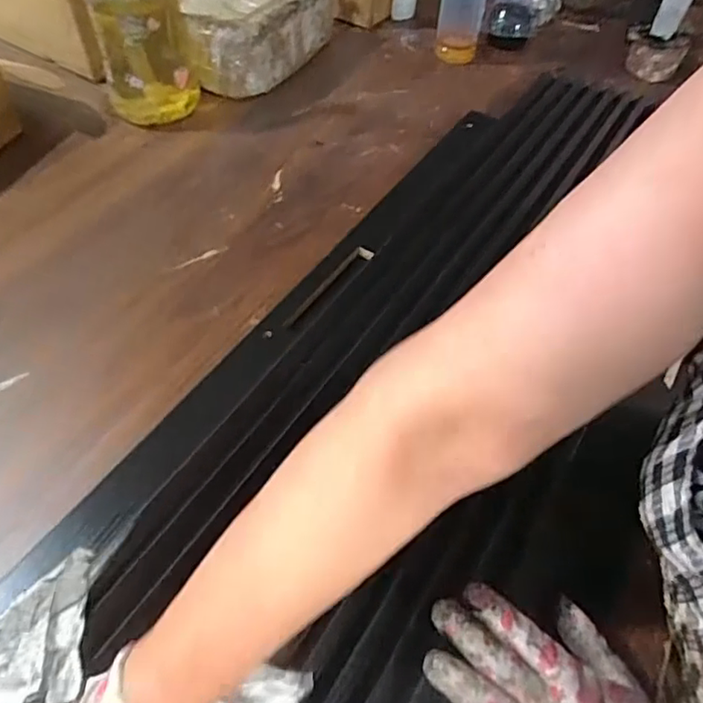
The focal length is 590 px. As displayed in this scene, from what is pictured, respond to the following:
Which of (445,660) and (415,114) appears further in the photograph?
(415,114)

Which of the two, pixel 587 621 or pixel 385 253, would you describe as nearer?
pixel 587 621

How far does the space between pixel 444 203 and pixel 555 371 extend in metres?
0.390

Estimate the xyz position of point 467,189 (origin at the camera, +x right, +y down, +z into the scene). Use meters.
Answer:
(0.124, -0.173, 0.622)

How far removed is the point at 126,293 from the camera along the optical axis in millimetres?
594

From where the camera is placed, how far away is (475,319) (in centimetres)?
27.8

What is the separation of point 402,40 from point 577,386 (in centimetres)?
77.1

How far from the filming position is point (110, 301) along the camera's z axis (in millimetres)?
587

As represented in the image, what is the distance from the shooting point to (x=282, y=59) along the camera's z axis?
29.99 inches

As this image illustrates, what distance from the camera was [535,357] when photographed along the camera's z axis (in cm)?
25.7

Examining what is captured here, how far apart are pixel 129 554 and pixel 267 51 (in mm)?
619

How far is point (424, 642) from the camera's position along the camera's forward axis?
1.228 feet

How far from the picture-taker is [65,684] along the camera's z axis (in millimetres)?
347

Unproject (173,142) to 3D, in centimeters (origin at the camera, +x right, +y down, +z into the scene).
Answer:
(-22.2, -26.0, 72.0)

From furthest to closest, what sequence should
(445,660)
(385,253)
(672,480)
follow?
(385,253) > (445,660) > (672,480)

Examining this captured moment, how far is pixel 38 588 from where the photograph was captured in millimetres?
360

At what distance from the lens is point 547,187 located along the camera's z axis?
62.0 cm

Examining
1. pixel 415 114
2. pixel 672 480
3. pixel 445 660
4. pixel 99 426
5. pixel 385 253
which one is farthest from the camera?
pixel 415 114

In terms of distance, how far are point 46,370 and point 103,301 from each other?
85 millimetres

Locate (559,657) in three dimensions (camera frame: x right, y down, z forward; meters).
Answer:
(0.124, 0.181, 0.367)

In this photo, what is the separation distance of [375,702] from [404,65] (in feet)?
2.523

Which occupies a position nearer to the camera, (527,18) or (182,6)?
(182,6)

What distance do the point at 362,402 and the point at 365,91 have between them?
0.609m
